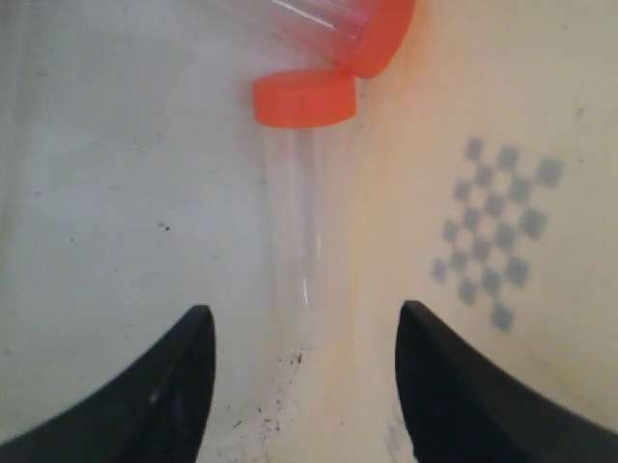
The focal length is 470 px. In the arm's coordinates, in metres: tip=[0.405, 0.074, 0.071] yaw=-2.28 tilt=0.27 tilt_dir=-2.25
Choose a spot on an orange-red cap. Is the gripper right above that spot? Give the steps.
Orange-red cap: pixel (305, 99)
Spot straight below the gripper: (251, 222)
Offset right in the image ≈ 0.017 m
Offset up in the image ≈ 0.051 m
Image right, in the arm's axes = (cos(yaw), sin(yaw)) = (cos(-2.28), sin(-2.28)) = (-0.651, -0.759)
Image up, in the arm's axes = (-sin(yaw), cos(yaw)) = (0.759, -0.651)
Move = offset right × image right + offset up × image up = 0.017 × (-0.651, -0.759) + 0.051 × (0.759, -0.651) = (0.028, -0.046) m
Target = tip + move = (0.405, 0.074) + (0.028, -0.046) = (0.433, 0.028) m
Length of the move = √(0.028² + (-0.046)²) = 0.054 m
Lined up (within 0.02 m)? 0.054 ≥ 0.02, so no
